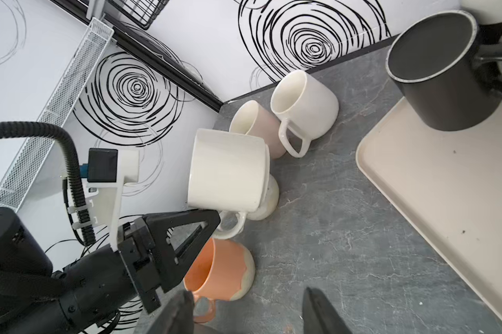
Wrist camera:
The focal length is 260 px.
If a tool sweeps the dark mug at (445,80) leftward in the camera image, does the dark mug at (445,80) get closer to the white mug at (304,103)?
Yes.
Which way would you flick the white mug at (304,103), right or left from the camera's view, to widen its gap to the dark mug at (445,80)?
Left.
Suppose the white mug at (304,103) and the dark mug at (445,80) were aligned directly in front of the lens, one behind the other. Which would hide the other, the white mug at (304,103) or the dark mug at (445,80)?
The dark mug.
